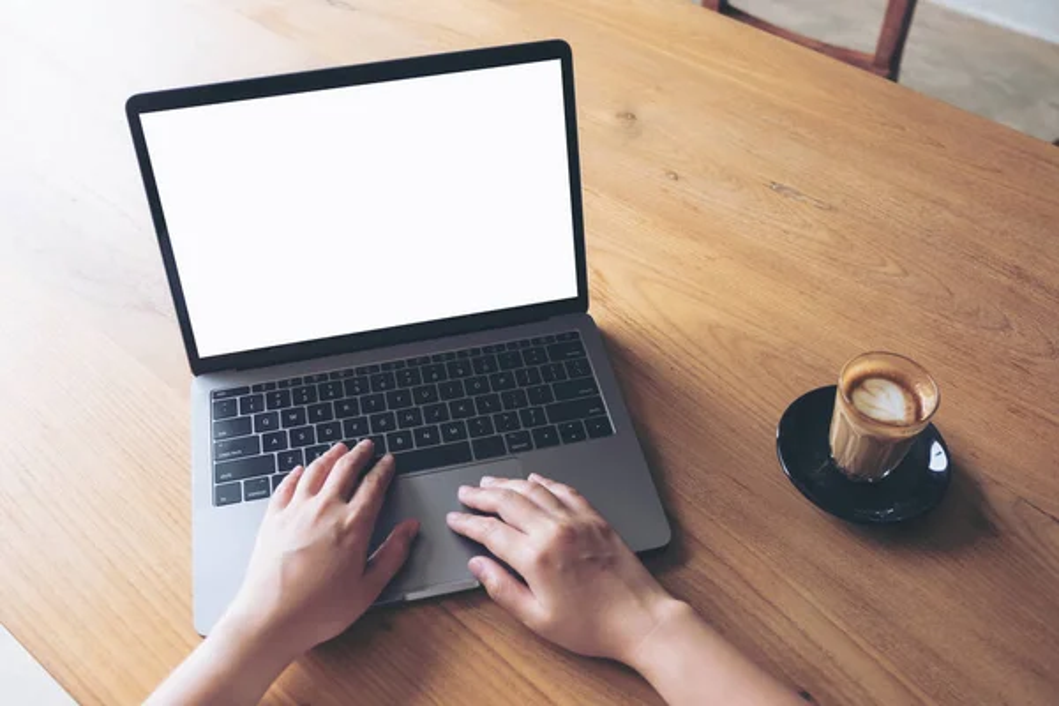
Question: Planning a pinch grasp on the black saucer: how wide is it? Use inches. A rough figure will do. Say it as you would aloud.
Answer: five inches

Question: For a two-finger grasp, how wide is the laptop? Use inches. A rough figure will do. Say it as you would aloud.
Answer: eleven inches

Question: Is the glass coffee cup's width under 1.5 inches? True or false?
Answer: false

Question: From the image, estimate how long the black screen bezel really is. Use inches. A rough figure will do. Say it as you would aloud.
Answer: eleven inches

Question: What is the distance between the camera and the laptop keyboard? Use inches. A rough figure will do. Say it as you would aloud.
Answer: forty-one inches

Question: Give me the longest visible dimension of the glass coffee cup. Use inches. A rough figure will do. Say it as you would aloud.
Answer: three inches

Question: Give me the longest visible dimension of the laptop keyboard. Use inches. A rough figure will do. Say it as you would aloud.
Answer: eleven inches

